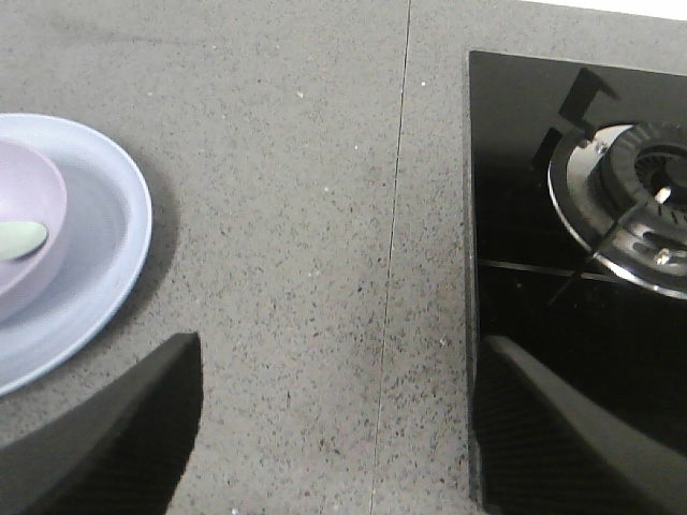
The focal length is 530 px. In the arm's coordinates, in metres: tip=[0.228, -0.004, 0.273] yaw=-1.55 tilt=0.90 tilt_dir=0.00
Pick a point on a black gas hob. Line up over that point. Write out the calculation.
Black gas hob: at (585, 299)
Spot straight below the gripper: (321, 479)
Offset right in the picture ≈ 0.176 m
Offset up in the picture ≈ 0.117 m
Picture right, in the arm's axes = (cos(yaw), sin(yaw)) = (cos(-1.55), sin(-1.55)) = (0.021, -1.000)
Picture up, in the arm's axes = (-sin(yaw), cos(yaw)) = (1.000, 0.021)
Move = offset right × picture right + offset up × picture up = 0.176 × (0.021, -1.000) + 0.117 × (1.000, 0.021) = (0.121, -0.174) m
New position = tip + move = (0.228, -0.004) + (0.121, -0.174) = (0.349, -0.178) m
Distance to move = √(0.121² + (-0.174)²) = 0.212 m
Already lined up (within 0.02 m)? 0.212 ≥ 0.02, so no
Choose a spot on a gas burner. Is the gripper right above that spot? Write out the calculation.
Gas burner: at (618, 182)
Spot straight below the gripper: (321, 479)
Offset right in the picture ≈ 0.206 m
Offset up in the picture ≈ 0.199 m
Picture right, in the arm's axes = (cos(yaw), sin(yaw)) = (cos(-1.55), sin(-1.55)) = (0.021, -1.000)
Picture up, in the arm's axes = (-sin(yaw), cos(yaw)) = (1.000, 0.021)
Move = offset right × picture right + offset up × picture up = 0.206 × (0.021, -1.000) + 0.199 × (1.000, 0.021) = (0.203, -0.202) m
New position = tip + move = (0.228, -0.004) + (0.203, -0.202) = (0.431, -0.206) m
Distance to move = √(0.203² + (-0.202)²) = 0.286 m
Lined up (within 0.02 m)? 0.286 ≥ 0.02, so no
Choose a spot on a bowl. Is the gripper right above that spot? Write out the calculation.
Bowl: at (32, 182)
Spot straight below the gripper: (321, 479)
Offset right in the picture ≈ -0.197 m
Offset up in the picture ≈ 0.175 m
Picture right, in the arm's axes = (cos(yaw), sin(yaw)) = (cos(-1.55), sin(-1.55)) = (0.021, -1.000)
Picture up, in the arm's axes = (-sin(yaw), cos(yaw)) = (1.000, 0.021)
Move = offset right × picture right + offset up × picture up = -0.197 × (0.021, -1.000) + 0.175 × (1.000, 0.021) = (0.171, 0.201) m
New position = tip + move = (0.228, -0.004) + (0.171, 0.201) = (0.399, 0.197) m
Distance to move = √(0.171² + 0.201²) = 0.264 m
Lined up (within 0.02 m)? 0.264 ≥ 0.02, so no
